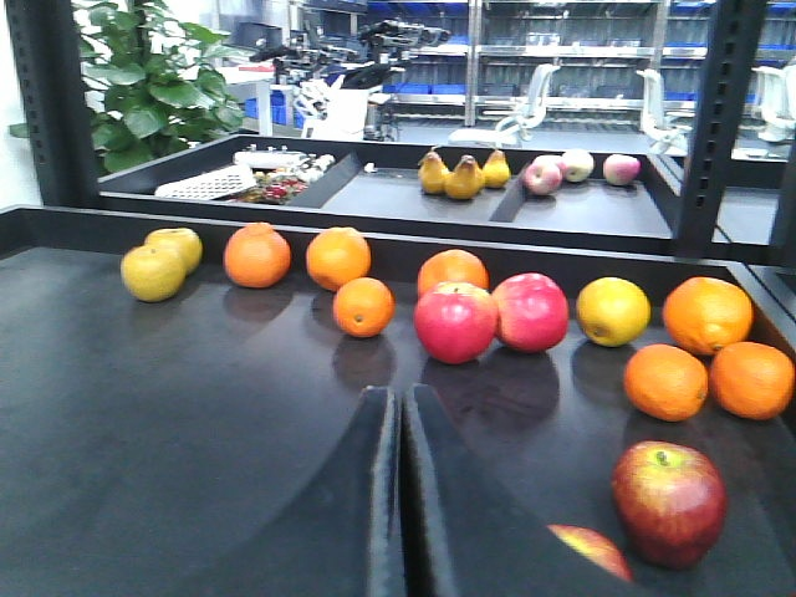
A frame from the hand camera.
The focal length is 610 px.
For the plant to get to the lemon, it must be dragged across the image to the right.
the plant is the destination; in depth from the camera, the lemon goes farther
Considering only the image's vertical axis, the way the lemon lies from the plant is down.
